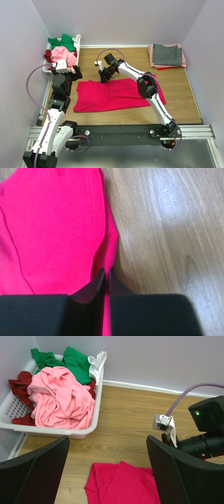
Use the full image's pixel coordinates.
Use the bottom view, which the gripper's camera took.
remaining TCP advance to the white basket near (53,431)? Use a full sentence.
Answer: Along the gripper's pointing direction, the white basket near (53,431) lies ahead of the fingertips by 120mm.
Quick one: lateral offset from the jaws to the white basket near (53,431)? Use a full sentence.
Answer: Relative to the jaws, the side-to-side position of the white basket near (53,431) is 144mm to the left.
